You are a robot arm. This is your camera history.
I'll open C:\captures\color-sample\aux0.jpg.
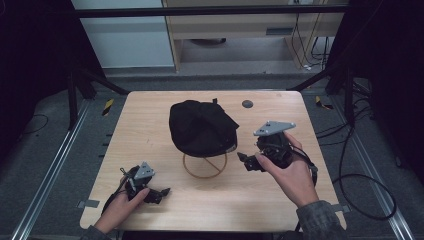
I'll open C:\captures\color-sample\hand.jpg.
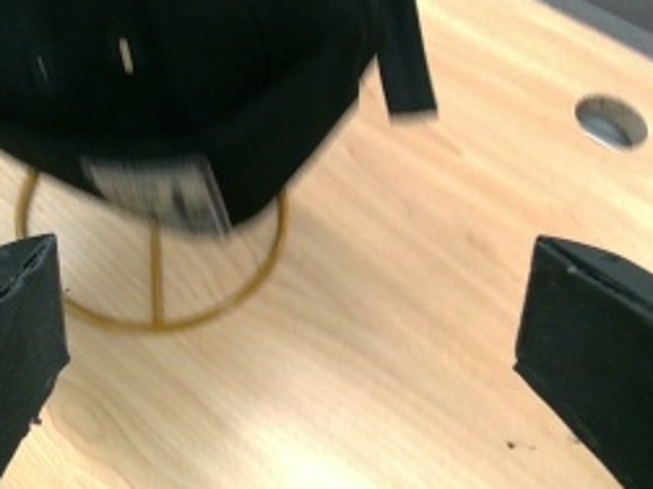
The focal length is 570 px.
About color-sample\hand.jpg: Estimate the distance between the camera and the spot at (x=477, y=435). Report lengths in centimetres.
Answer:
29.7 cm.
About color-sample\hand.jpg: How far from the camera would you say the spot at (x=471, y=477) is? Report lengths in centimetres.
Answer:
28.6 cm.
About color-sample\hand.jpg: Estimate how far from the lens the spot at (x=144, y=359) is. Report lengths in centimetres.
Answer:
28.0 cm.
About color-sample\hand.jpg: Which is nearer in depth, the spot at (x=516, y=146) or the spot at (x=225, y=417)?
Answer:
The spot at (x=225, y=417).
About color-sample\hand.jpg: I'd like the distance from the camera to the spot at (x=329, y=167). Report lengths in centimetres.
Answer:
36.3 cm.
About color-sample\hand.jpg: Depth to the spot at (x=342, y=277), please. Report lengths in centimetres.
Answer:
32.6 cm.
